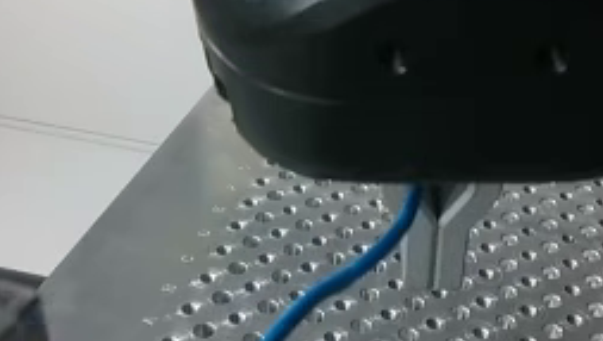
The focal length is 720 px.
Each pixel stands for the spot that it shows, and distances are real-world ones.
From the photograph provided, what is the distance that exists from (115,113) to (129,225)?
1366 mm

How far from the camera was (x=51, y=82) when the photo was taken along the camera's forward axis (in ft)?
5.458

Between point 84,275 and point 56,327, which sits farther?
point 84,275

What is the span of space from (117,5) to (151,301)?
4.252 feet

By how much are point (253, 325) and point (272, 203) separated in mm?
87

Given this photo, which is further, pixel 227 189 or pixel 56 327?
pixel 227 189

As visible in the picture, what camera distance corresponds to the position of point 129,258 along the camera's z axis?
0.327 metres

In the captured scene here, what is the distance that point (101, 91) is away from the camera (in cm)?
164.2

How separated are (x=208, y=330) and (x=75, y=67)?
1427 mm

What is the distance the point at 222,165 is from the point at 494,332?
0.569 feet

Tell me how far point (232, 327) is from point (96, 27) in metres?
1.363

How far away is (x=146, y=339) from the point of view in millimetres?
287

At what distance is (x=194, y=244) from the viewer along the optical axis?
0.337m

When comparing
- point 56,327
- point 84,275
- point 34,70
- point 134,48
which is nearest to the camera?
point 56,327

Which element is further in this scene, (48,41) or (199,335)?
(48,41)

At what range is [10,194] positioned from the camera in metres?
1.557

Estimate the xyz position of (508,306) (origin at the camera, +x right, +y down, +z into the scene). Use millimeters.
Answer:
(91, 60, 310)

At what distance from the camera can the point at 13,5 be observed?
1.581m

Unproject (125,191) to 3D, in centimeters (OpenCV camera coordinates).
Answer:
(-8.7, 1.1, 37.0)

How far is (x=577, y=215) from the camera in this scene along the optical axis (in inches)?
14.62

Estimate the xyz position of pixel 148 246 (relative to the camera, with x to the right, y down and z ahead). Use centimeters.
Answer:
(-6.9, 3.5, 33.5)

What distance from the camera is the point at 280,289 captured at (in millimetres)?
313

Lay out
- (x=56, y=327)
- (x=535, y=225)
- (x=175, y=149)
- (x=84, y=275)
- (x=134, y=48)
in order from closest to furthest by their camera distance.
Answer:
(x=56, y=327), (x=84, y=275), (x=535, y=225), (x=175, y=149), (x=134, y=48)
